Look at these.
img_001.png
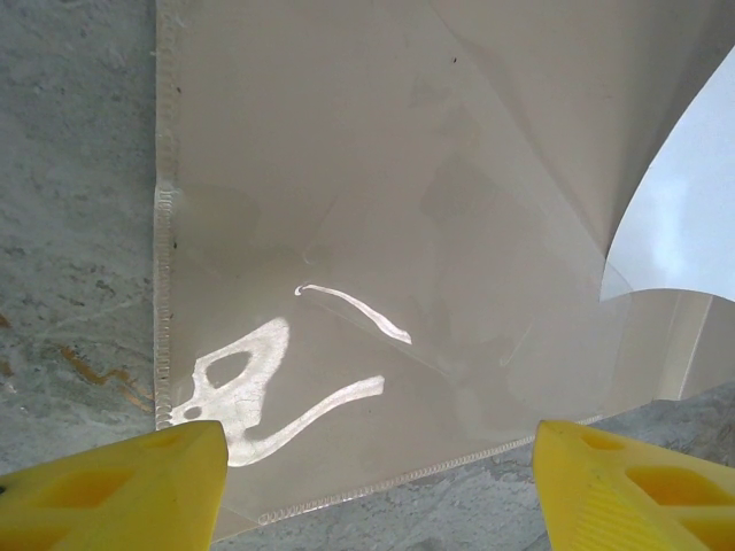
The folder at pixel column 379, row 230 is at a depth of twelve centimetres.
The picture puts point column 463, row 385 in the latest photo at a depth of sixteen centimetres.
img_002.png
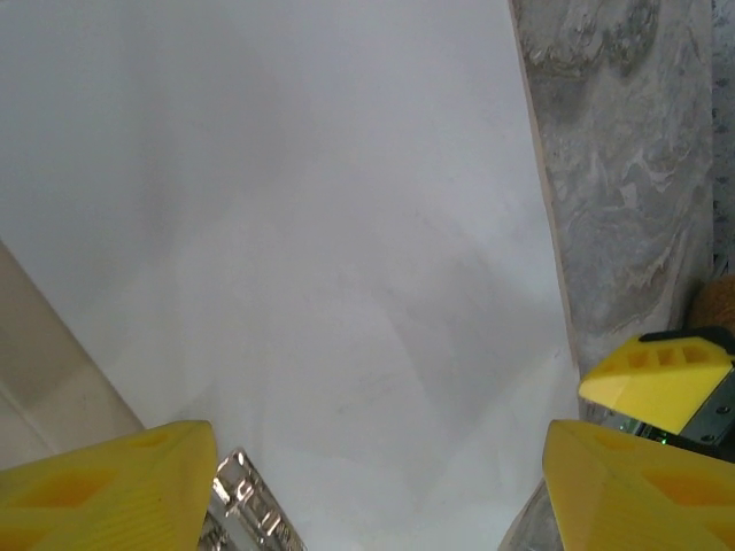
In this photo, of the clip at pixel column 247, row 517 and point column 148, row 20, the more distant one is the clip at pixel column 247, row 517.
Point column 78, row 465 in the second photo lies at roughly seven centimetres from the camera.
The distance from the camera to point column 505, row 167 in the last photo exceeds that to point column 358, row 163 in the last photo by six centimetres.
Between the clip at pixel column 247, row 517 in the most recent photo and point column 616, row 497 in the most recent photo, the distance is twelve centimetres.
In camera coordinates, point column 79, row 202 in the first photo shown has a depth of nine centimetres.
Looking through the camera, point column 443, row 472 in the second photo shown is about twenty-two centimetres away.
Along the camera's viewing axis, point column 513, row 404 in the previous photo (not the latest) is eighteen centimetres out.
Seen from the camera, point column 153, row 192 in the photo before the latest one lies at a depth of ten centimetres.
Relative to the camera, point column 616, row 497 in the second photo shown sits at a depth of seven centimetres.
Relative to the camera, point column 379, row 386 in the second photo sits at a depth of eighteen centimetres.
